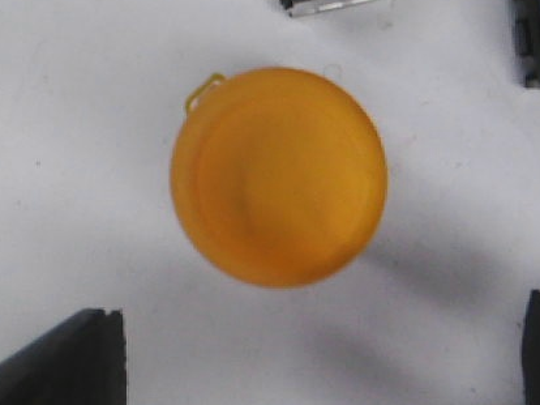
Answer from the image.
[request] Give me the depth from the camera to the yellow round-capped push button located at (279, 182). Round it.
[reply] The depth is 4 inches.
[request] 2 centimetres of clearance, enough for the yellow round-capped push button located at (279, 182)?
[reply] nope
